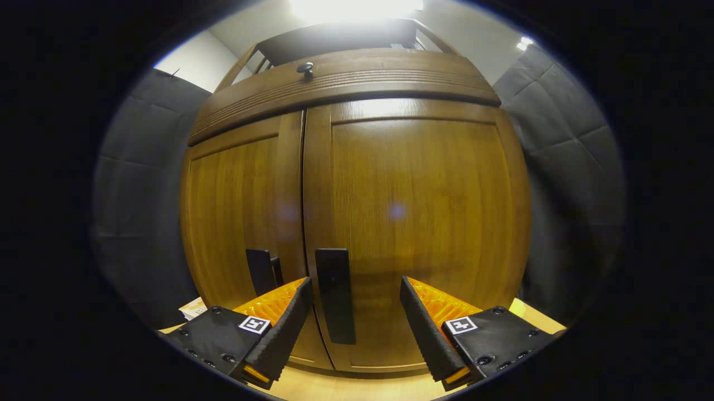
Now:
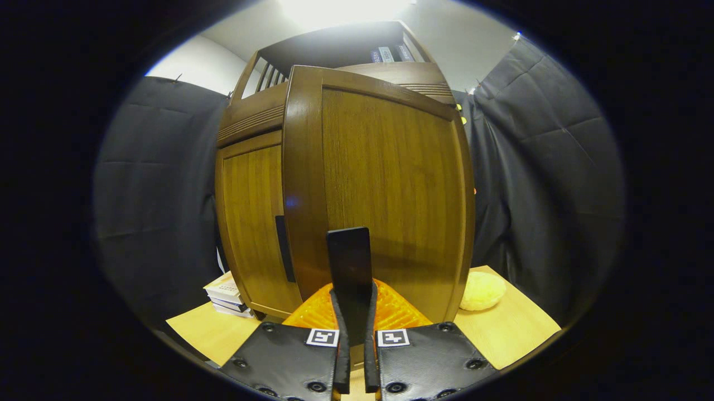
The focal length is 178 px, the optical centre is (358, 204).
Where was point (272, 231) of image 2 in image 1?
[245, 265]
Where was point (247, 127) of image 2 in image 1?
[224, 118]
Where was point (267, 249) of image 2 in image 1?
[241, 287]
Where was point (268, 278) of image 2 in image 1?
hidden
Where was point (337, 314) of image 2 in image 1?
on the gripper
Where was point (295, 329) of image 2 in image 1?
on the gripper
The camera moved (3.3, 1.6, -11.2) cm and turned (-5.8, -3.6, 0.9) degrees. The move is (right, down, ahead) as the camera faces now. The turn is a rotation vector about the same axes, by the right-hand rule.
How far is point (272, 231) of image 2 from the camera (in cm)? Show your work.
Match in image 1: (245, 265)
Lens distortion: too large to triangulate
Depth by eye ≈ 32.8 cm
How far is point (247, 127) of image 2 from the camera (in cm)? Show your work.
Match in image 1: (224, 118)
Lens distortion: too large to triangulate
Depth by eye ≈ 31.2 cm
